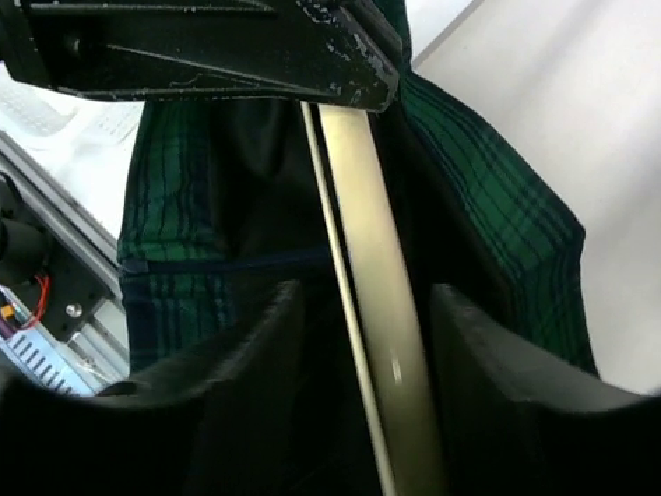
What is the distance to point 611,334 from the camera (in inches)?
18.23

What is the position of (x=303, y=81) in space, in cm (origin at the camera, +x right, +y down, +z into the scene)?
(-0.7, -4.2, 13.1)

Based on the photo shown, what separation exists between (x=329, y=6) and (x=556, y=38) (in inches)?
19.26

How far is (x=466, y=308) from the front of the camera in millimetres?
118

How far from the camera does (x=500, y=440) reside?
7.6cm

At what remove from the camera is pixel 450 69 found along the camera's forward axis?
53.4 cm

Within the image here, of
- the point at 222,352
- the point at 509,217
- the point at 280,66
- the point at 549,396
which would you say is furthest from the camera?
the point at 509,217

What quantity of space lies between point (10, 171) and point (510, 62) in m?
0.544

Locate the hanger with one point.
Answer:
(365, 190)

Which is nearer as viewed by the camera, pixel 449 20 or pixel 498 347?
pixel 498 347

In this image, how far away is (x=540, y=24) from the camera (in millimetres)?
520

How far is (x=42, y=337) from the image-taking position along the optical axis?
0.556m

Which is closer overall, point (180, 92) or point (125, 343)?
point (180, 92)

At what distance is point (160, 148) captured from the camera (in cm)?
23.9

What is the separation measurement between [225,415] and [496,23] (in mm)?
557

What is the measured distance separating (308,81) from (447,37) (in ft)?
1.528

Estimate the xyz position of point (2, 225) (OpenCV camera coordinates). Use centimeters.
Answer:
(-29.4, -2.1, 48.6)

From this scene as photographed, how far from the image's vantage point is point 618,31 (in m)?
0.501
